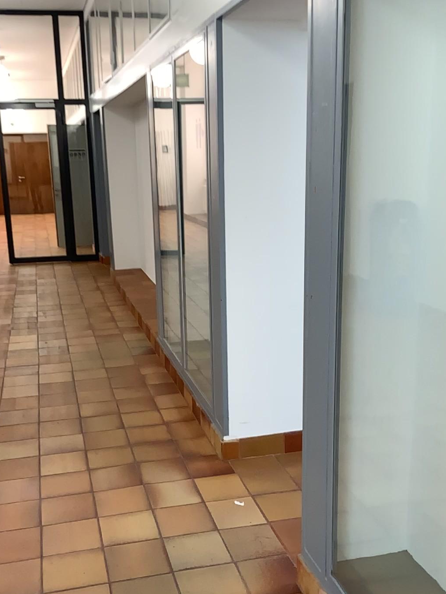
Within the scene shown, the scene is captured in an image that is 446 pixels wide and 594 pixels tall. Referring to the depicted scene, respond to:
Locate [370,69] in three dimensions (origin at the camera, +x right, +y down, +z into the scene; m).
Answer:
(0.45, -0.70, 2.19)

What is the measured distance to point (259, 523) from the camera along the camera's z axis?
2.98 m

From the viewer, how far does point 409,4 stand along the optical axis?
85.6 inches

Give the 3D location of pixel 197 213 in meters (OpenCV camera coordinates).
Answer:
(-0.16, -0.51, 4.25)

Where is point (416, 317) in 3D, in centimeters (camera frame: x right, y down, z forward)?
(67, 7, 241)

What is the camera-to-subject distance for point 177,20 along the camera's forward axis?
12.2 feet

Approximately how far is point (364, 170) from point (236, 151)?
1.25 m

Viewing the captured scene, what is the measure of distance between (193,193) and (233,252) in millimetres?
964

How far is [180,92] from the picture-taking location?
4.26 m

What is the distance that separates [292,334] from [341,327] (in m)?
1.23

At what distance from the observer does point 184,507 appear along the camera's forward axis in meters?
3.12

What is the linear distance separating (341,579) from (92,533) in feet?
3.59

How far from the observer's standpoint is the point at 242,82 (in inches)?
132

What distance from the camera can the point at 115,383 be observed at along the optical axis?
4.75 metres

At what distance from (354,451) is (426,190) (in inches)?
36.5

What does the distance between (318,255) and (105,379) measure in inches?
114

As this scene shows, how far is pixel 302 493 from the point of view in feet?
7.82

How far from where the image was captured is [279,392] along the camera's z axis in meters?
3.66
